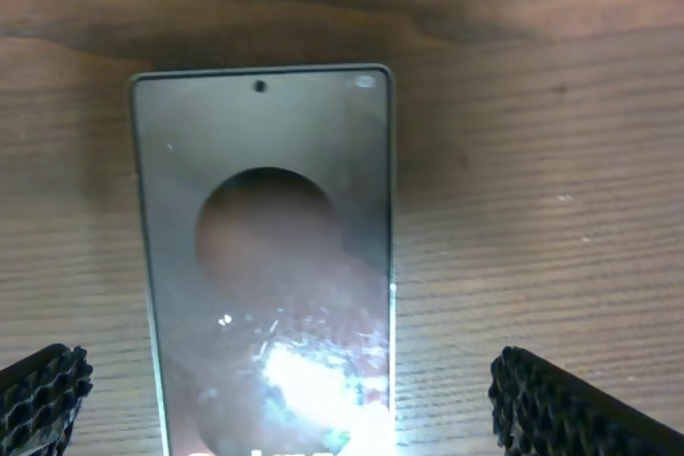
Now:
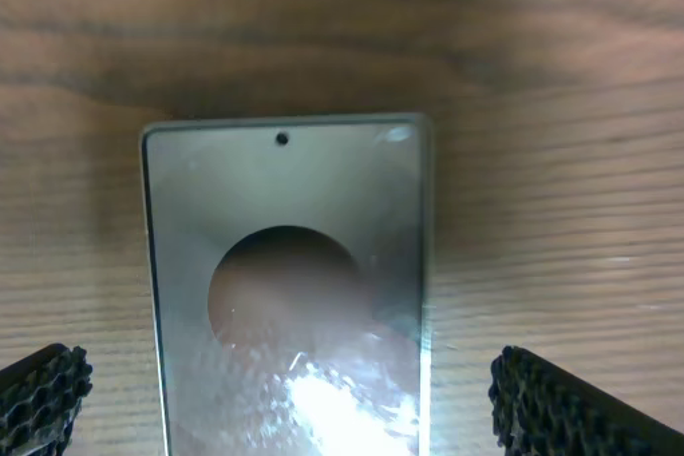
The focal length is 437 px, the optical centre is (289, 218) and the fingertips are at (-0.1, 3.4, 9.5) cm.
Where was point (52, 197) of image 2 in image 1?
[43, 145]
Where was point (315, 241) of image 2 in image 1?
[292, 181]
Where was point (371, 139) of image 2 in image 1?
[341, 87]
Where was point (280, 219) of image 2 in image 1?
[259, 161]
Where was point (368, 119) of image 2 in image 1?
[339, 68]
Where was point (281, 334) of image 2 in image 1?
[263, 275]
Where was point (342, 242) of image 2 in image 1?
[316, 183]
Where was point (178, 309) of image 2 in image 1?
[167, 247]
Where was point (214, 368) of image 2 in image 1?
[203, 314]
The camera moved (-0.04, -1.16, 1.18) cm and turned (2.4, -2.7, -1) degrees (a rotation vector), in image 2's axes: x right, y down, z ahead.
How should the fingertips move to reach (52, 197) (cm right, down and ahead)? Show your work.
Match in image 1: (43, 145)
Lens distortion: small
Corrected for the turn = (43, 145) rotated by (-2.4, 2.7, 1) degrees = (72, 161)
Shift in y = 161 - 197 = -36 px
Pixels from centre = 161 - 218 = -57 px
Depth = (focal length * move down - pixels from centre * move ahead) / shift = (437 * (-1.16) - (-57) * 1.18) / (-36) = (-506.92 - (-67.26)) / (-36) = -439.66 / (-36) = 12.2 cm
Right of the camera = (x - centre x) * depth / focal length = (52 - 289) * 12.2 / 437 = -6.6 cm
Down from the camera = (y - centre y) * depth / focal length = (197 - 218) * 12.2 / 437 = -0.6 cm
From the fingertips = (right, down, depth) - fingertips = (-6.6, -0.6, 12.2) - (-0.1, 3.4, 9.5) = (-6.5, -4.0, 2.7) cm
Would closing now pinch that exact spot? no
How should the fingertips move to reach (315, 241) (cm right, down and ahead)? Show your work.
Match in image 1: (292, 181)
Lens distortion: small
Corrected for the turn = (292, 181) rotated by (-2.4, 2.7, 1) degrees = (313, 200)
Shift in y = 200 - 241 = -41 px
Pixels from centre = 200 - 218 = -18 px
Depth = (focal length * move down - pixels from centre * move ahead) / shift = (437 * (-1.16) - (-18) * 1.18) / (-41) = (-506.92 - (-21.24)) / (-41) = -485.68 / (-41) = 11.8 cm
Right of the camera = (x - centre x) * depth / focal length = (315 - 289) * 11.8 / 437 = 0.7 cm
Down from the camera = (y - centre y) * depth / focal length = (241 - 218) * 11.8 / 437 = 0.6 cm
From the fingertips = (right, down, depth) - fingertips = (0.7, 0.6, 11.8) - (-0.1, 3.4, 9.5) = (0.8, -2.8, 2.3) cm
Would closing now pinch that exact spot? no
